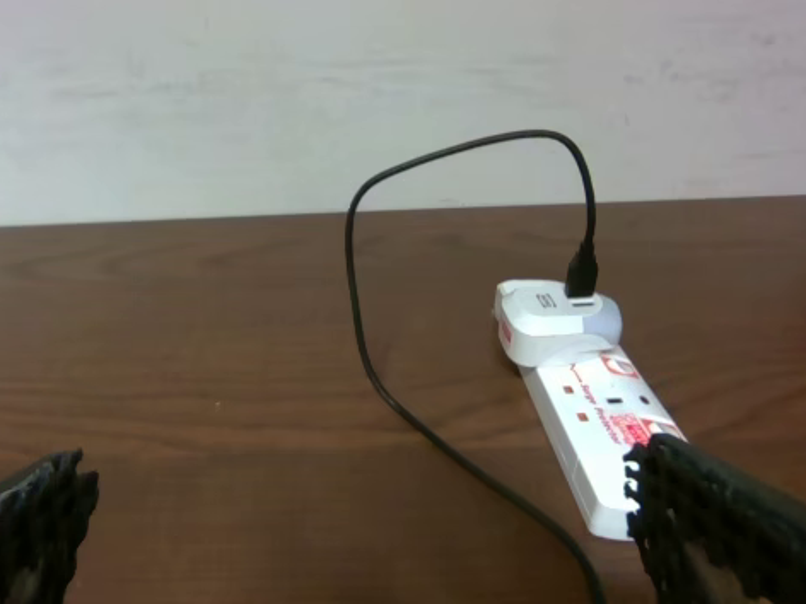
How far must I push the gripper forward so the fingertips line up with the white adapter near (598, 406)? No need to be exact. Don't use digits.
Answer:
seventeen centimetres
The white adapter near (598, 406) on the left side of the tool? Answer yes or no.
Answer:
no
